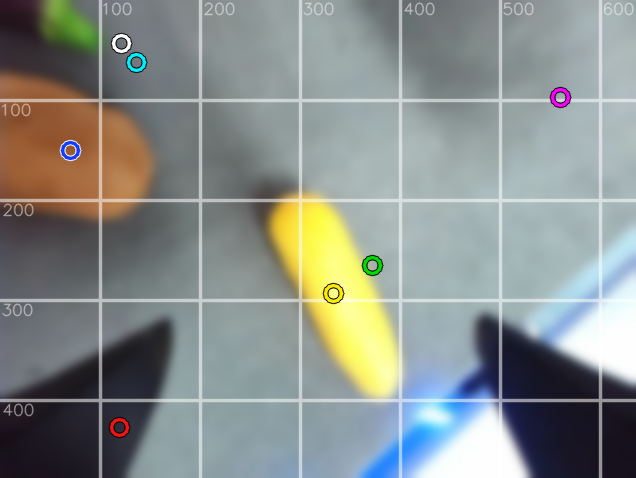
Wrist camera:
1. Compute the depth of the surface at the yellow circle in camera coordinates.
10.0 inches.
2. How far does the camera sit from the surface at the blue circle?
7.8 inches.
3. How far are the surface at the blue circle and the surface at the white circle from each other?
4.2 inches.
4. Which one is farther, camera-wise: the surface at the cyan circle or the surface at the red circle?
The surface at the cyan circle.
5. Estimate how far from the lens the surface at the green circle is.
12.3 inches.
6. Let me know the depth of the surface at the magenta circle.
16.5 inches.
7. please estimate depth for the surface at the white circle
10.7 inches.
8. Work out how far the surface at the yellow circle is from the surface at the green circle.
2.5 inches.
